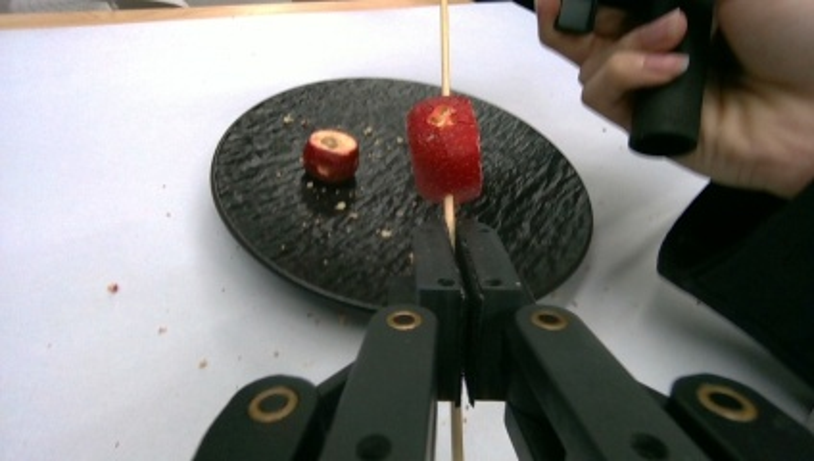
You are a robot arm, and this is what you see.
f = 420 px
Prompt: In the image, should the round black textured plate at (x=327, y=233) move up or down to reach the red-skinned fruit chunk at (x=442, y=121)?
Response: up

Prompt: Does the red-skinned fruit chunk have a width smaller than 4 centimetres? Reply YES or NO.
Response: YES

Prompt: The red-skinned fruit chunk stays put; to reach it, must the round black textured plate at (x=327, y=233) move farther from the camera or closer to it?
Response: closer

